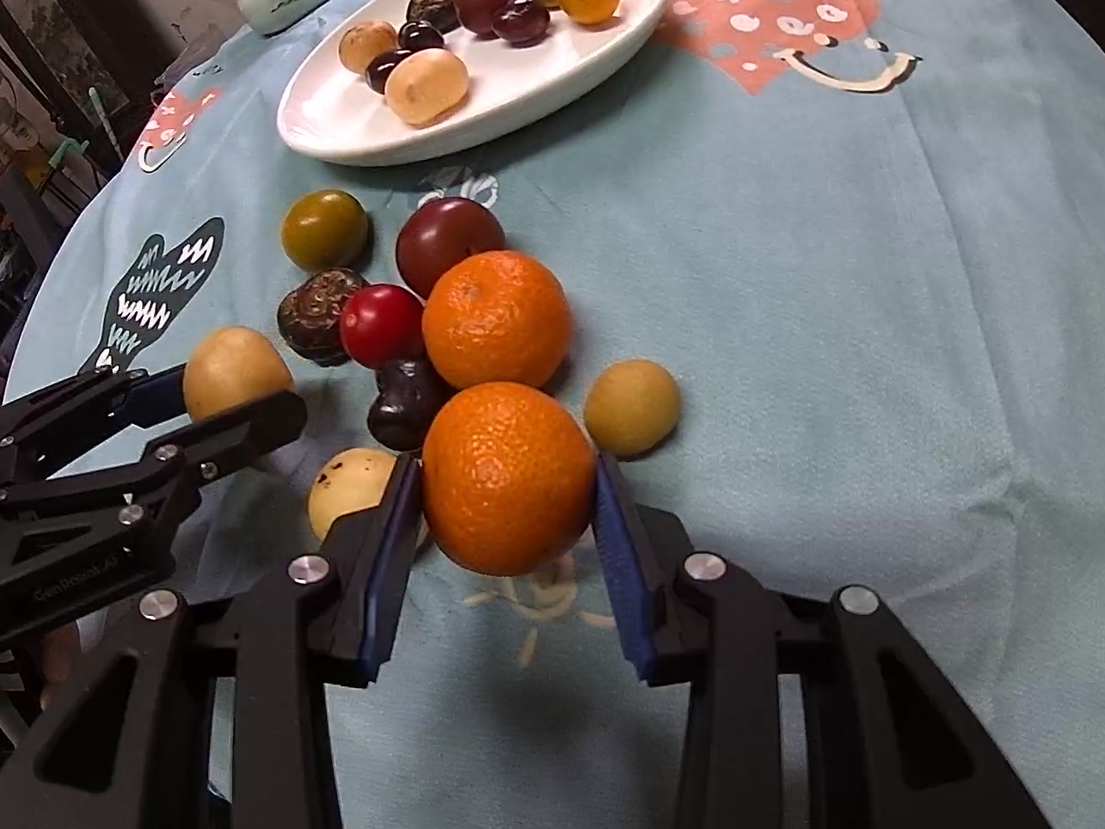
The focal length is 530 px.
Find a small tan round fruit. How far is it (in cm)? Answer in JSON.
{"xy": [633, 403], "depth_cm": 13.7}
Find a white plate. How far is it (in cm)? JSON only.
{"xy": [332, 116], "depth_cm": 30.9}
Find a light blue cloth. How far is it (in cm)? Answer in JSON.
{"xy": [876, 291], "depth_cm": 14.2}
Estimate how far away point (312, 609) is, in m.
0.069
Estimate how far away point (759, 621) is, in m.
0.062
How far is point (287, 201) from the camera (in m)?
0.288
